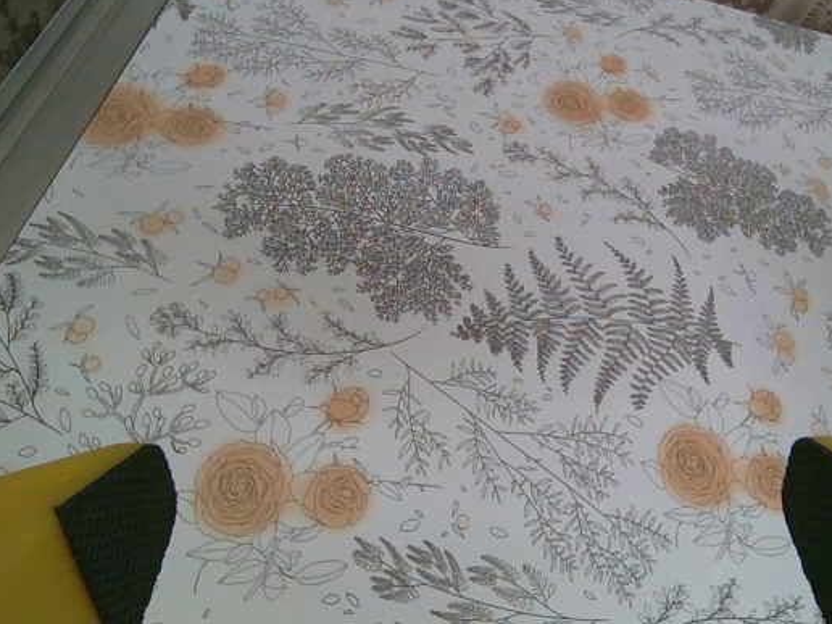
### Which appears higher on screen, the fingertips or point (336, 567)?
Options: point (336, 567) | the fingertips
the fingertips

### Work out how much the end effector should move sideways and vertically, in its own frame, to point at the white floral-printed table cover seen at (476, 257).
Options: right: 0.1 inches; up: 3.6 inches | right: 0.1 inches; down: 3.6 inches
right: 0.1 inches; down: 3.6 inches

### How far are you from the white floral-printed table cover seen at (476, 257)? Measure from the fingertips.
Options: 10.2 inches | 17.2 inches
10.2 inches

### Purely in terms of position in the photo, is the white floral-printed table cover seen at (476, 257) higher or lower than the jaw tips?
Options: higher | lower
higher

